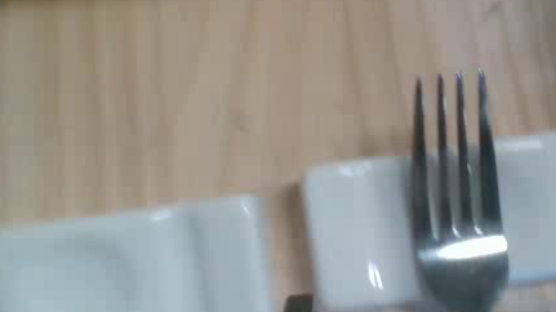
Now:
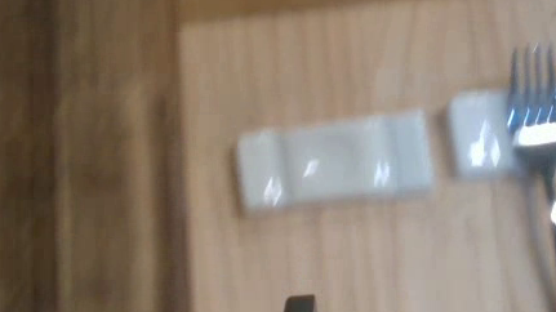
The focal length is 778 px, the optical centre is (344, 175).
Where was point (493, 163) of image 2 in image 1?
[384, 287]
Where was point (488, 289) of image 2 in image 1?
out of view
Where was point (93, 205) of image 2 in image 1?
out of view
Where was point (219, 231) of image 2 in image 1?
out of view
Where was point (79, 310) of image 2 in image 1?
out of view
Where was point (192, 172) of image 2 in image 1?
out of view
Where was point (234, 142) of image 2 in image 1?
out of view
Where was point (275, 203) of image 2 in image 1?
out of view
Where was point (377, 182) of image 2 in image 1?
out of view
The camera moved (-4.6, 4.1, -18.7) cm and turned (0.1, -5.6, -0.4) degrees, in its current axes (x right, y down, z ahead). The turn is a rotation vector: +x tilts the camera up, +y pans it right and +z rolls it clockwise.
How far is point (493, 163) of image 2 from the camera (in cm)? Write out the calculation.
Match in image 1: (384, 287)
Lens distortion: small
Without the rotation = (384, 287) rotated by (-0.1, 5.6, 0.4) degrees = (460, 290)
Disparity in y = 290 - 163 = 127 px
Pixels from centre = 290 - 175 = 115 px
Depth = (focal length × move down - pixels from centre × move ahead) / disparity = (778 × 4.1 - 115 × (-18.7)) / 127 = (3189.8 - (-2150.5)) / 127 = 5340.3 / 127 = 42.0 cm
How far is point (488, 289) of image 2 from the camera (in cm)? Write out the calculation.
Match in image 1: out of view, so can't triangulate
Depth by eye ≈ 41.6 cm
